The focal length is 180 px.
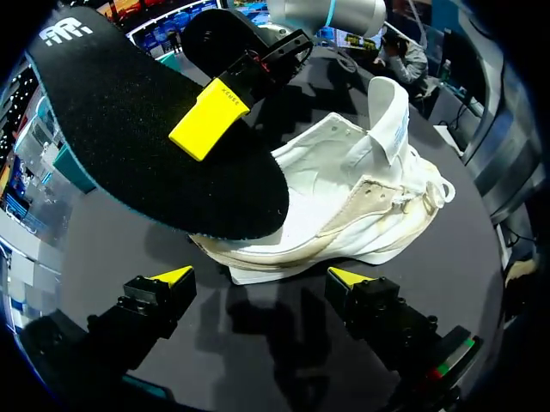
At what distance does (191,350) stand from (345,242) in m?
0.20

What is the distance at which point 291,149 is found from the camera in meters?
0.14

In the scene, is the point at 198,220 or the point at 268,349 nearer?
the point at 198,220

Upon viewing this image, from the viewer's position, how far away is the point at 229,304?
0.554 ft

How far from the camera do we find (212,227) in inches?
3.28

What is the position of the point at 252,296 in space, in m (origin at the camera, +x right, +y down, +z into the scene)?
(-0.018, 0.094, 0.171)

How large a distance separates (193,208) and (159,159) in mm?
28

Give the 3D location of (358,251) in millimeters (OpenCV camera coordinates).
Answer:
(74, 38, 134)

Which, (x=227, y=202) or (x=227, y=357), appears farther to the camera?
(x=227, y=357)

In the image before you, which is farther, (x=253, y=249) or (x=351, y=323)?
(x=253, y=249)

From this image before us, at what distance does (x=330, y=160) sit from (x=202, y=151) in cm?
10.5

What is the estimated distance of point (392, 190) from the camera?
0.10 metres

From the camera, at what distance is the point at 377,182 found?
9.1 centimetres

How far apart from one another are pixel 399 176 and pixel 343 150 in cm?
5.0

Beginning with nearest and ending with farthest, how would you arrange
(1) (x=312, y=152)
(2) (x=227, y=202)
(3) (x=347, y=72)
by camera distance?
(2) (x=227, y=202), (1) (x=312, y=152), (3) (x=347, y=72)

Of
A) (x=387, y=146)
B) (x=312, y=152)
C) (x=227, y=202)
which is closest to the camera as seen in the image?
(x=387, y=146)

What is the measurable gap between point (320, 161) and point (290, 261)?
0.278 ft

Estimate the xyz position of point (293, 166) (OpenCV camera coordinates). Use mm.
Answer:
(20, -32, 149)

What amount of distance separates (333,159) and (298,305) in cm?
14.3

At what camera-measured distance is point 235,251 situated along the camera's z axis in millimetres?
109

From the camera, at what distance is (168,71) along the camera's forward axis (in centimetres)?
6.8

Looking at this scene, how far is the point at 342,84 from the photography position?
1.187 feet

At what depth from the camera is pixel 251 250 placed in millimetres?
110
